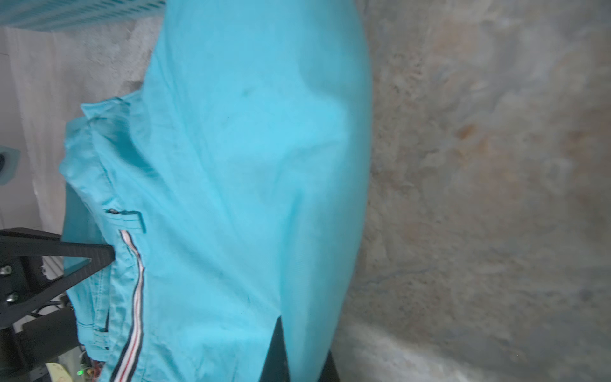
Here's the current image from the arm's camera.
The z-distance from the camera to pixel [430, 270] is 9.0 cm.
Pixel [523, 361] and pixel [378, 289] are 5.3 cm apart.
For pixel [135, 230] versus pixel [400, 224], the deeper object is pixel [135, 230].
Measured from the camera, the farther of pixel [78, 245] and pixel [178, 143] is pixel [78, 245].
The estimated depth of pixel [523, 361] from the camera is 7.9 cm.
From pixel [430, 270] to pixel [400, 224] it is 2.1 cm.
